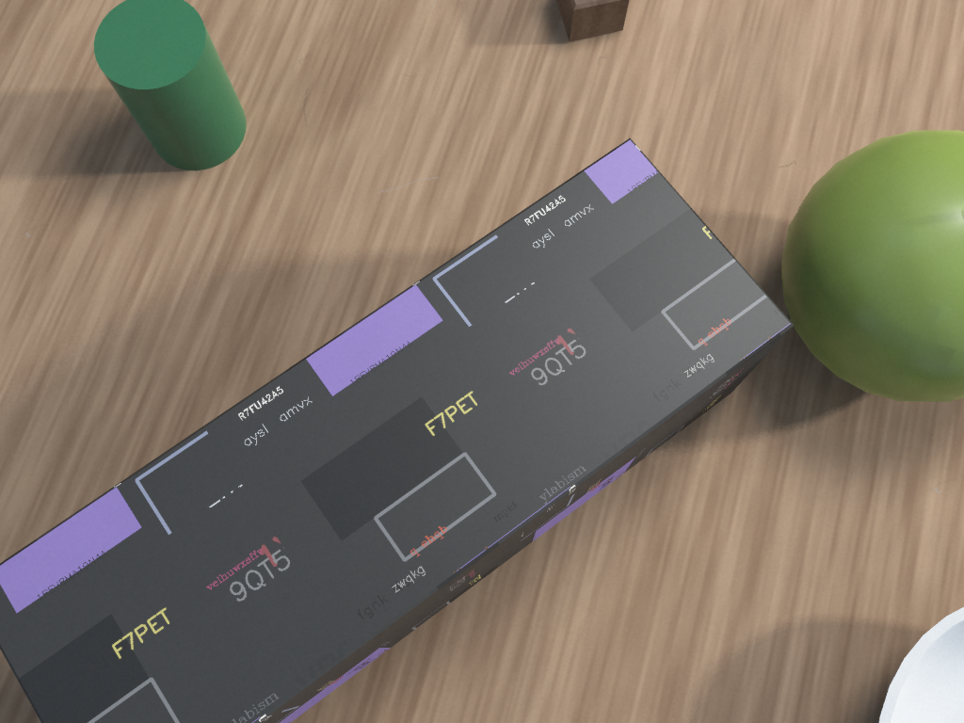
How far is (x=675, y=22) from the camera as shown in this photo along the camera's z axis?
359 mm

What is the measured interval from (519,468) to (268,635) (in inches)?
2.84

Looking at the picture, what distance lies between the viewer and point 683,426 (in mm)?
307

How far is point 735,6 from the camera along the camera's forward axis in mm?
361

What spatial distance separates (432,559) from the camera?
23.3cm

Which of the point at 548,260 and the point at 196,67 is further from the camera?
the point at 196,67

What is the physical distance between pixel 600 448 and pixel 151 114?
181mm

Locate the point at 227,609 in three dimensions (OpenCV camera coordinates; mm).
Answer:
(-61, 59, 230)

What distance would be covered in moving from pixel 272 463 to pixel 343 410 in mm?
22

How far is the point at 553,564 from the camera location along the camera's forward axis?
302mm

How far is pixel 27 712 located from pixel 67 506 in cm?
6.2

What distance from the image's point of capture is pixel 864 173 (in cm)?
27.0

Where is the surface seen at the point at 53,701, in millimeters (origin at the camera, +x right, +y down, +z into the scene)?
(-100, 80, 225)

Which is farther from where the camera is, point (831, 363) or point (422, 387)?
point (831, 363)

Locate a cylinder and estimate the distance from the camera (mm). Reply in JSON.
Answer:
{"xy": [171, 81], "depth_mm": 294}

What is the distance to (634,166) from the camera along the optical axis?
0.864 feet

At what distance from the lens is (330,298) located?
0.328 metres

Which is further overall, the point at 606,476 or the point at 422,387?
the point at 606,476
